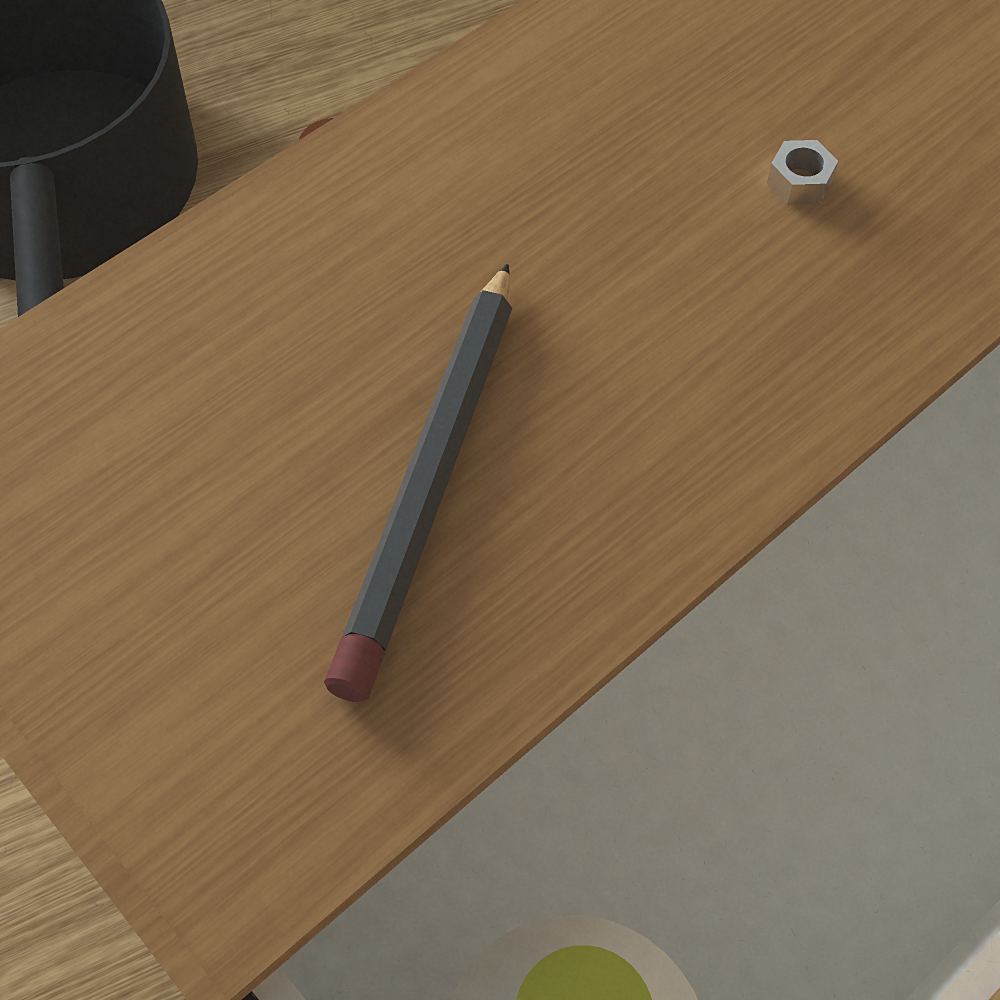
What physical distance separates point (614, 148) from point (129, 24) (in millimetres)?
530

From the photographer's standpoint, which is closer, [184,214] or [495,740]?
[495,740]

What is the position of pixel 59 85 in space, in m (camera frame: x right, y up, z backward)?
(-0.270, 0.254, -0.885)

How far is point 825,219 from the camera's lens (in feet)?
1.307

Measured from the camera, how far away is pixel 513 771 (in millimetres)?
489

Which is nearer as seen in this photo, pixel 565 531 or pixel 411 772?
pixel 411 772

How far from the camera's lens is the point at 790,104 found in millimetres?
420

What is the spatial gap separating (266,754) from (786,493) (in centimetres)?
14.0

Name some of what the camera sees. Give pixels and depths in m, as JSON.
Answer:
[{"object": "nut", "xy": [804, 160], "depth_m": 0.404}]

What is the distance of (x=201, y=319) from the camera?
1.253 feet

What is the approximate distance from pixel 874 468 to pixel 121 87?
0.557 m

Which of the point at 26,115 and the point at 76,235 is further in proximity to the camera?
the point at 26,115

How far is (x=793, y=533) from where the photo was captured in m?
0.534

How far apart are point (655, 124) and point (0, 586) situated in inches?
8.68

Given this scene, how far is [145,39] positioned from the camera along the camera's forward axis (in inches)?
33.24

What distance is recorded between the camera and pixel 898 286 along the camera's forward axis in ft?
1.269

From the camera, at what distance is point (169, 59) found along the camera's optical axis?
775 mm

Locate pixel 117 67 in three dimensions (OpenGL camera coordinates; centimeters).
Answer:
(-23.4, 26.4, -88.3)
